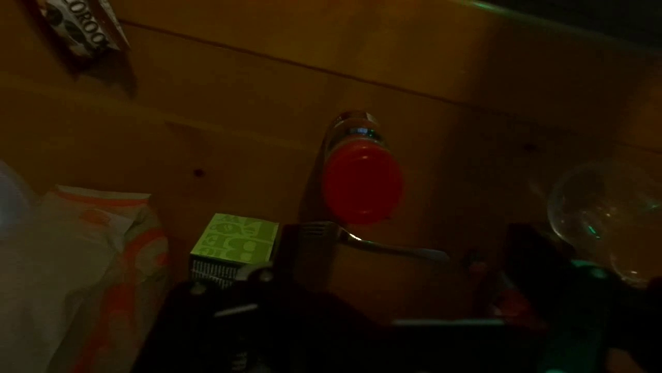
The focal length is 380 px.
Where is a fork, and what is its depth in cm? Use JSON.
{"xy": [316, 229], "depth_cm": 40.8}
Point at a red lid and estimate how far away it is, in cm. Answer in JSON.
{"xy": [362, 176], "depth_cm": 23.3}
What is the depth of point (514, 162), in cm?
37.8
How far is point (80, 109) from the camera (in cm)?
36.2
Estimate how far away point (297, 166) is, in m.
0.381
